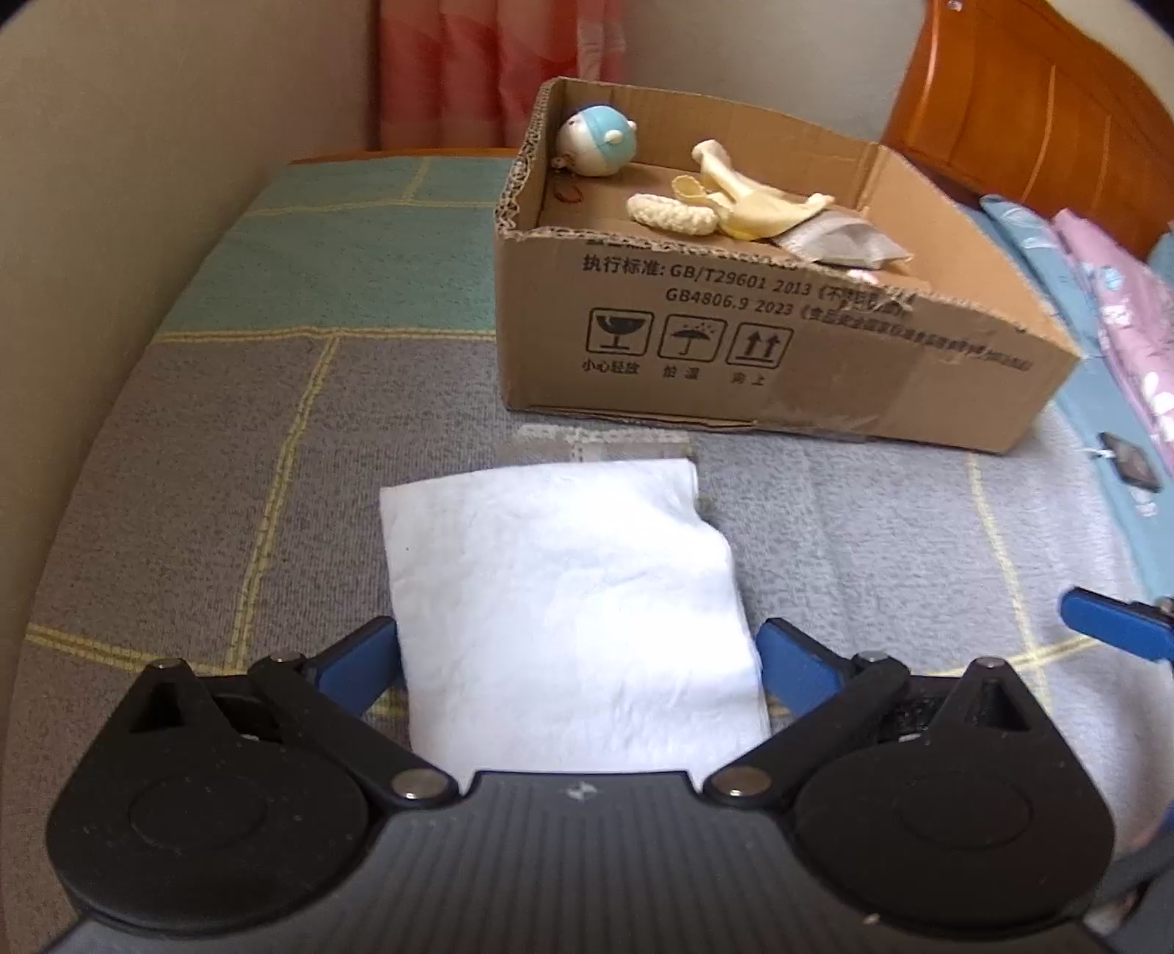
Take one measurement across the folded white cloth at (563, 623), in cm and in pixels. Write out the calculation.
Physical size ≈ 9.1 cm
Endpoints: (401, 645), (741, 599)
Size in the image = sqrt((741 - 401)^2 + (645 - 599)^2) = 343 px
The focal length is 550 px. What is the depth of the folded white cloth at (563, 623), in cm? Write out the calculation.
Distance from the camera = focal length * physical size / size in the image = 550 * 9.1 / 343 = 14.6 cm
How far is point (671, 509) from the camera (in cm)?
14.7
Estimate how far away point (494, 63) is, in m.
0.515
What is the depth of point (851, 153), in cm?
31.4
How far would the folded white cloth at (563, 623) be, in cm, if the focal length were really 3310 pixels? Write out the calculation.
Distance from the camera = focal length * physical size / size in the image = 3310 * 9.1 / 343 = 87.8 cm
